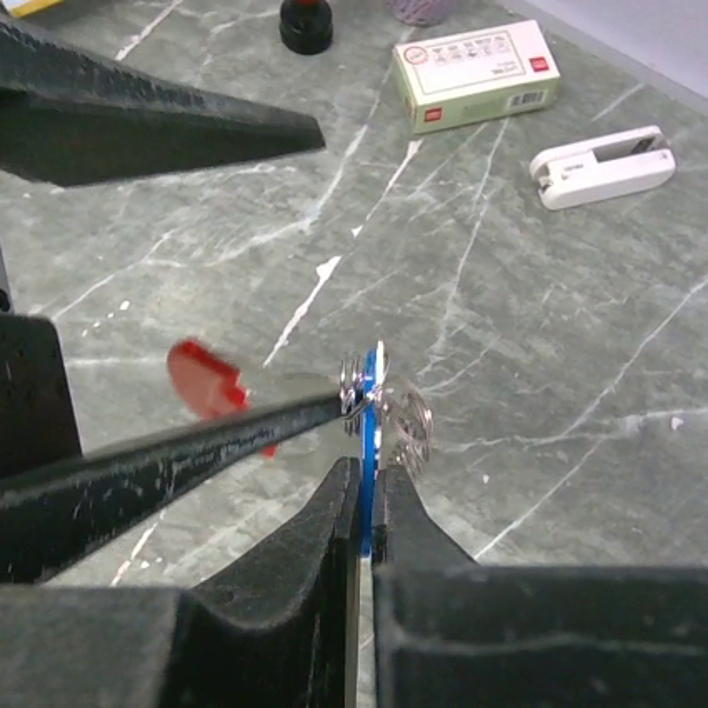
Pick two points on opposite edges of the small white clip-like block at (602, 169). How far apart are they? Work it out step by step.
Actual span ≈ 4.3 cm
Edge pixels: (595, 138), (609, 196)
Span in pixels = sqrt((609 - 595)^2 + (196 - 138)^2) = 60 px
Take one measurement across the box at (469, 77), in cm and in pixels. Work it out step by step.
Actual span ≈ 11.4 cm
Edge pixels: (401, 90), (553, 62)
Span in pixels = sqrt((553 - 401)^2 + (90 - 62)^2) = 155 px
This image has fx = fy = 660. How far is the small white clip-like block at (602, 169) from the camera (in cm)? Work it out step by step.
Depth = focal length * actual span / span in pixels = 660 * 4.3 / 60 = 47.3 cm
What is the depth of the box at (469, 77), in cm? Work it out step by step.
Depth = focal length * actual span / span in pixels = 660 * 11.4 / 155 = 48.5 cm
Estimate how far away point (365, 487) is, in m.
0.129
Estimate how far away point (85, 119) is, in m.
0.131
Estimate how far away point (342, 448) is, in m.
0.419
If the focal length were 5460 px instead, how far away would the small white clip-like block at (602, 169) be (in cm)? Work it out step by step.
Depth = focal length * actual span / span in pixels = 5460 * 4.3 / 60 = 391.3 cm
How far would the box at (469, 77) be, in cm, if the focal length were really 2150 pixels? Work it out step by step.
Depth = focal length * actual span / span in pixels = 2150 * 11.4 / 155 = 158.1 cm
